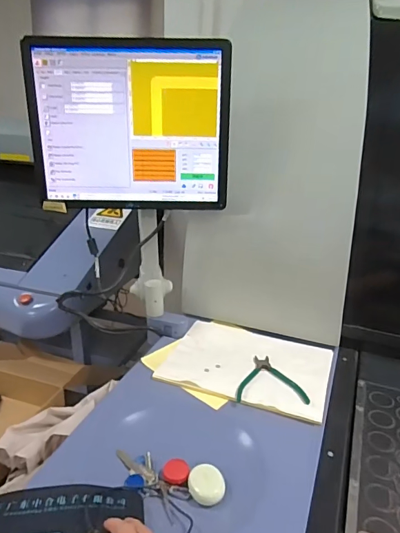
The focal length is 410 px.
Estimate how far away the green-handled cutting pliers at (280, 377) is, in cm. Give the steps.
Opposite edges: (235, 397), (310, 399)
Real size parallel to the image plane ≈ 14.1 cm
Size in the image = √((310 − 235)² + (399 − 397)²) = 75 px
Distance = focal length × real size / size in the image = 410 × 14.1 / 75 = 77.1 cm
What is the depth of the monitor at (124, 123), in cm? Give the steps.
Opposite edges: (28, 122), (229, 122)
Real size parallel to the image plane ≈ 38.3 cm
Size in the image = 229 − 28 = 201 px
Distance = focal length × real size / size in the image = 410 × 38.3 / 201 = 78.1 cm
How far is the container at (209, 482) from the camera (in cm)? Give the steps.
Opposite edges: (206, 463), (206, 506)
Real size parallel to the image plane ≈ 6.2 cm
Size in the image = 506 − 463 = 43 px
Distance = focal length × real size / size in the image = 410 × 6.2 / 43 = 59.1 cm
